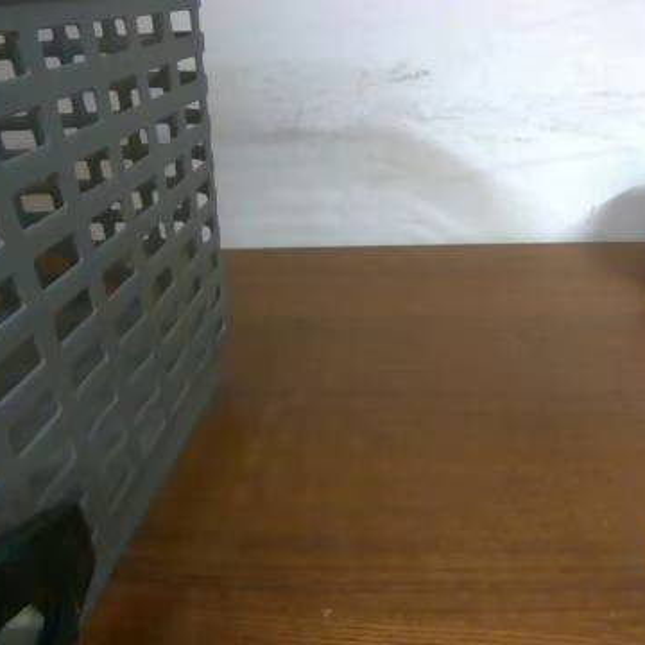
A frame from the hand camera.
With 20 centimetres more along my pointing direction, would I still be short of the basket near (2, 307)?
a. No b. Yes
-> a.
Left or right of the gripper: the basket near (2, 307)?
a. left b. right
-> a.
